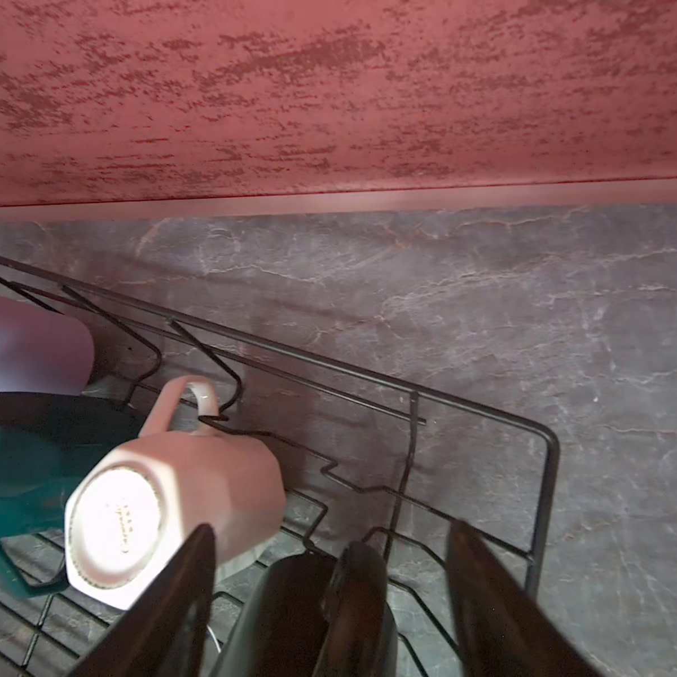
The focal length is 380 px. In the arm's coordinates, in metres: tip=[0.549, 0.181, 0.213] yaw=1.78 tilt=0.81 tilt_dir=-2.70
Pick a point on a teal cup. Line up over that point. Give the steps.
Teal cup: at (7, 452)
Spot straight below the gripper: (385, 490)
Error right in the image ≈ -0.178 m
Error up in the image ≈ 0.024 m
Image right, in the arm's axes = (cos(yaw), sin(yaw)) = (cos(1.78), sin(1.78)) = (-0.208, 0.978)
Image up, in the arm's axes = (-sin(yaw), cos(yaw)) = (-0.978, -0.208)
Move = error right · image right + error up · image up = -0.178 · (-0.208, 0.978) + 0.024 · (-0.978, -0.208) = (0.014, -0.179) m
Goal = tip + move = (0.549, 0.181) + (0.014, -0.179) = (0.563, 0.002) m
Length of the move = √(0.014² + (-0.179)²) = 0.180 m
Lined up to begin with (within 0.02 m)? 0.180 ≥ 0.02, so no
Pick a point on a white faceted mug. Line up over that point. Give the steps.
White faceted mug: at (172, 480)
Spot straight below the gripper: (385, 490)
Error right in the image ≈ -0.080 m
Error up in the image ≈ 0.012 m
Image right, in the arm's axes = (cos(yaw), sin(yaw)) = (cos(1.78), sin(1.78)) = (-0.208, 0.978)
Image up, in the arm's axes = (-sin(yaw), cos(yaw)) = (-0.978, -0.208)
Move = error right · image right + error up · image up = -0.080 · (-0.208, 0.978) + 0.012 · (-0.978, -0.208) = (0.005, -0.081) m
Goal = tip + move = (0.549, 0.181) + (0.005, -0.081) = (0.554, 0.100) m
Length of the move = √(0.005² + (-0.081)²) = 0.081 m
Lined up to begin with (within 0.02 m)? 0.081 ≥ 0.02, so no
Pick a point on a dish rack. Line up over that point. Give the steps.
Dish rack: at (40, 636)
Spot straight below the gripper: (385, 490)
Error right in the image ≈ -0.269 m
Error up in the image ≈ -0.099 m
Image right, in the arm's axes = (cos(yaw), sin(yaw)) = (cos(1.78), sin(1.78)) = (-0.208, 0.978)
Image up, in the arm's axes = (-sin(yaw), cos(yaw)) = (-0.978, -0.208)
Move = error right · image right + error up · image up = -0.269 · (-0.208, 0.978) + (-0.099) · (-0.978, -0.208) = (0.153, -0.242) m
Goal = tip + move = (0.549, 0.181) + (0.153, -0.242) = (0.702, -0.061) m
Length of the move = √(0.153² + (-0.242)²) = 0.286 m
Lined up to begin with (within 0.02 m)? 0.286 ≥ 0.02, so no
